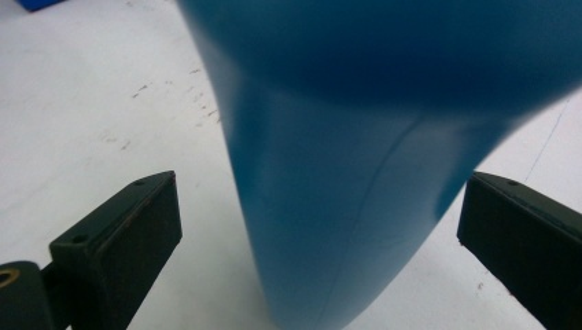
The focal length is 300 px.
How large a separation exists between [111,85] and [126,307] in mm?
234

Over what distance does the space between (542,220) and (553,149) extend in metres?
0.20

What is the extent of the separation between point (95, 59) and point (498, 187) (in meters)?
0.31

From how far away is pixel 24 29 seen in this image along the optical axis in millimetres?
290

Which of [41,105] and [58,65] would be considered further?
[58,65]

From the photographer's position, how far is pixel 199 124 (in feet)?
0.74

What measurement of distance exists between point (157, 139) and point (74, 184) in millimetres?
59

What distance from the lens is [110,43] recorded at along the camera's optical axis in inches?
11.06

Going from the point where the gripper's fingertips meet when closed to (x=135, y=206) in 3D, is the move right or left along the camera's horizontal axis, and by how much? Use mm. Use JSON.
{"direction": "left", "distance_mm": 46}

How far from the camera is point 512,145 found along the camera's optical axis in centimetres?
21.9

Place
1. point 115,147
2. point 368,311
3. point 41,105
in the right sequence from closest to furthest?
point 368,311, point 115,147, point 41,105

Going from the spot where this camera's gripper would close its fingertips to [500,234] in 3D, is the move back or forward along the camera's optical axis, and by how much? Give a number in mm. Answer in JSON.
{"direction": "back", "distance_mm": 35}

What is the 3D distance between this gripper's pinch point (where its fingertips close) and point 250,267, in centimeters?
8.0

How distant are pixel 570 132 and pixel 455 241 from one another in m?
0.14

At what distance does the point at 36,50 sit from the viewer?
273 millimetres

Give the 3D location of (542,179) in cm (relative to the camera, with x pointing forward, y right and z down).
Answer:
(20.2, 17.2, 1.0)

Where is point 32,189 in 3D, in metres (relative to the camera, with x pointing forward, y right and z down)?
(0.192, -0.167, 0.016)

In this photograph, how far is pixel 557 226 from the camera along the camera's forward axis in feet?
0.21

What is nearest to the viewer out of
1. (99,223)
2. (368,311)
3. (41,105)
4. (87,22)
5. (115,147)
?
(99,223)

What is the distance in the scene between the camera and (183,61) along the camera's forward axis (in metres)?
0.27

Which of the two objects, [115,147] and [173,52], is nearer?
[115,147]

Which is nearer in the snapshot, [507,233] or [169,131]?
[507,233]

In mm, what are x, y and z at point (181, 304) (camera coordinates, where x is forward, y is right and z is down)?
(155, -57, 73)

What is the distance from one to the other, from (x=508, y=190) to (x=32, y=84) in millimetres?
329

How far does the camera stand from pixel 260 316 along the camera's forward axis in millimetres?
152

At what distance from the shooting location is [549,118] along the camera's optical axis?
0.23m

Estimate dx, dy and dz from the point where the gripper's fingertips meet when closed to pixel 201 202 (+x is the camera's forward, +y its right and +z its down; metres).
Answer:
(0.075, -0.065, 0.017)
